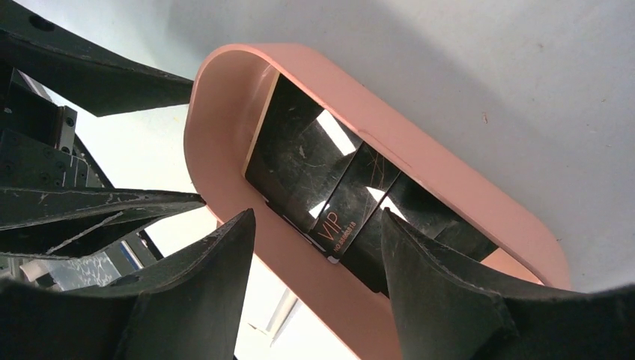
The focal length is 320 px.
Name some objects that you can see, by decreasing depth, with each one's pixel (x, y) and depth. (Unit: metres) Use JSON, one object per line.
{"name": "black card", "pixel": [301, 152], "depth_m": 0.168}
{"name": "black card", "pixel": [365, 184], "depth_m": 0.155}

